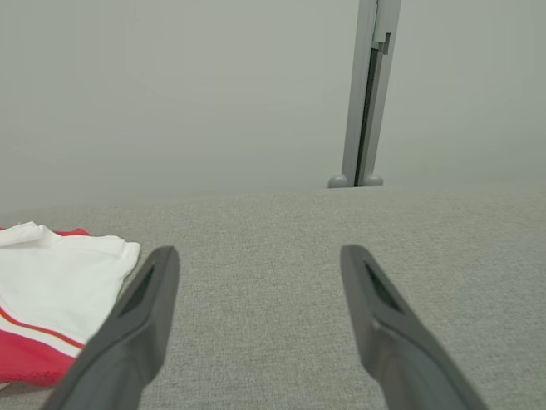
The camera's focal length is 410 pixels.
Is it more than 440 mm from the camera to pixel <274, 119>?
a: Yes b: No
a
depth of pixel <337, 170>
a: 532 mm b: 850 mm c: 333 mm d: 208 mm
b
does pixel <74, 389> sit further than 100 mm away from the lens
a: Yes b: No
b
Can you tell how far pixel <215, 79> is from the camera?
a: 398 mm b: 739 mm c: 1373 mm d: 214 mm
b
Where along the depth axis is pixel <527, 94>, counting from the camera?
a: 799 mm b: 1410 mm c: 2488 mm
a
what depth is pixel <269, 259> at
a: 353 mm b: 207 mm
a
